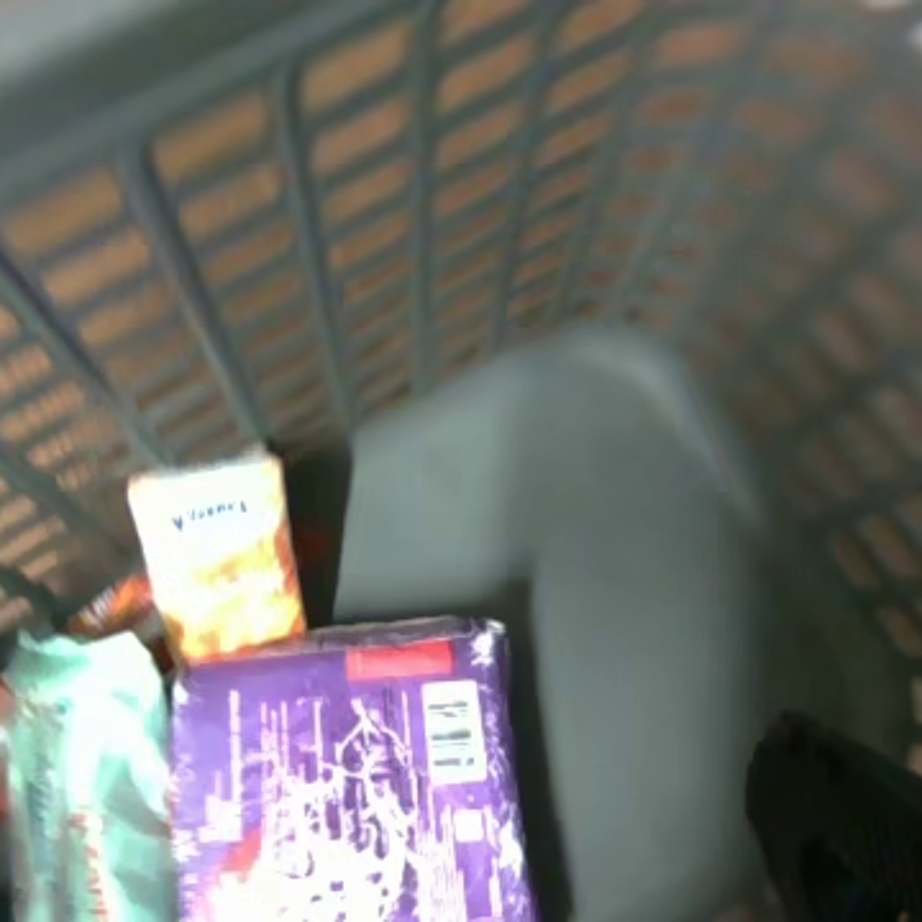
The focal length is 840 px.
[INFO] more distant: the purple packet or the crowded basket: the purple packet
[INFO] camera depth of the green pouch: 0.297 meters
[INFO] the orange carton distance to camera: 0.317 meters
